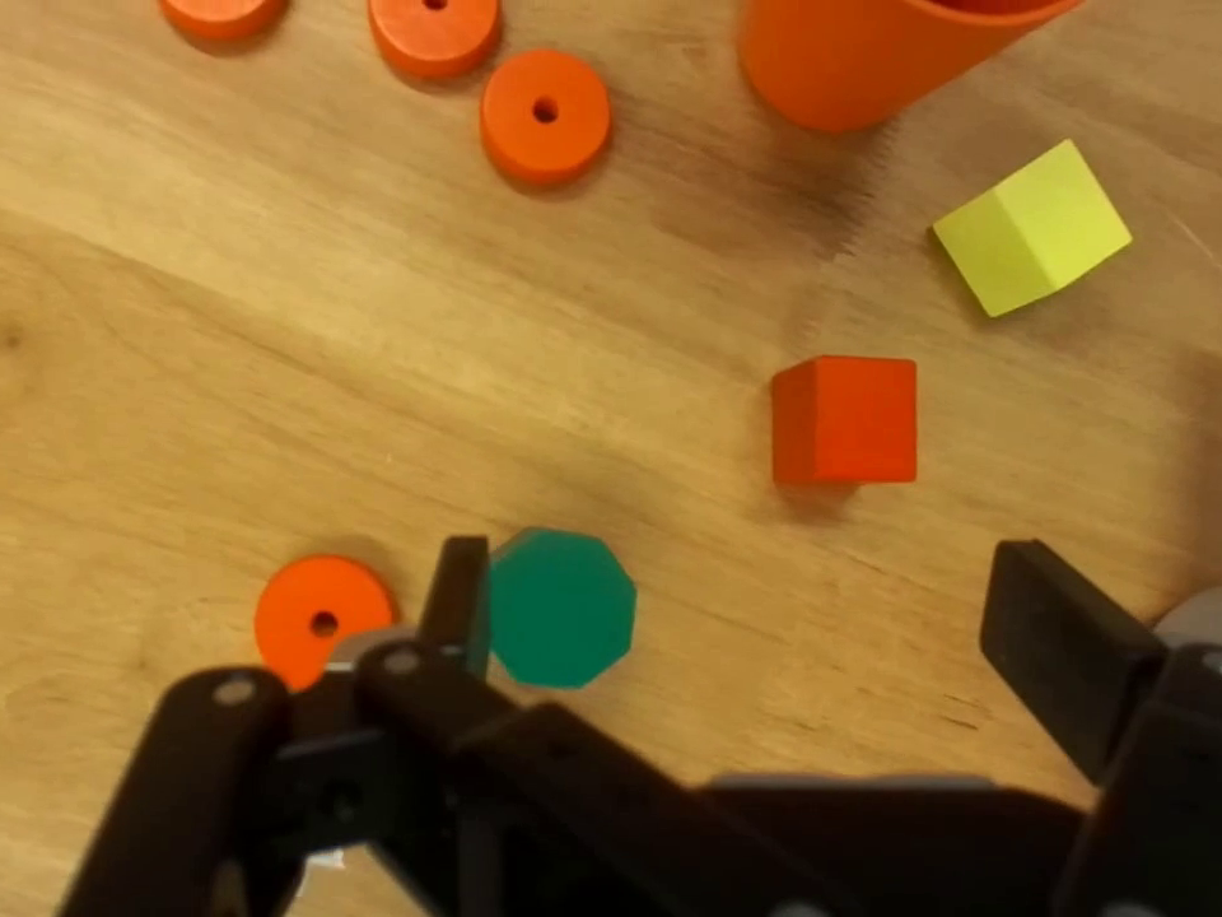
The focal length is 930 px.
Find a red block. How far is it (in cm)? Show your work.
Position in the image: (859, 422)
Edges: (772, 422), (917, 422)
Span in pixels = 917 - 772 = 145 px
Physical span ≈ 4.0 cm
Depth = focal length · physical span / span in pixels = 930 · 4.0 / 145 = 25.7 cm
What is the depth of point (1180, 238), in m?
0.295
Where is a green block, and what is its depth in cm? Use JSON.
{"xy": [564, 610], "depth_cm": 22.4}
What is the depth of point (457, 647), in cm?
12.3
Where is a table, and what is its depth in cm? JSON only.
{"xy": [124, 358], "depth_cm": 25.3}
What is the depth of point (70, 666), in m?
0.247
